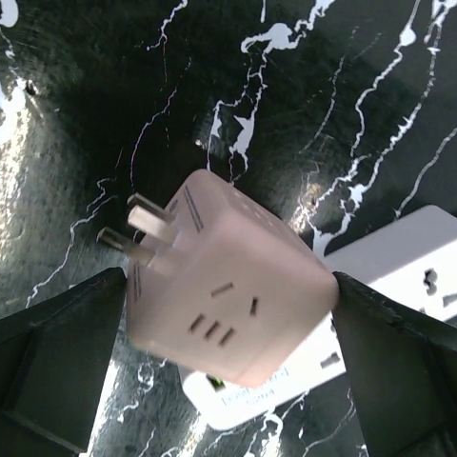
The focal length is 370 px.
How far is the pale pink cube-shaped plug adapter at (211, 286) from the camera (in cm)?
13.1
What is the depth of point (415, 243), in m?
0.176
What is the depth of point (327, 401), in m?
0.249
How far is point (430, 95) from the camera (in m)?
0.167
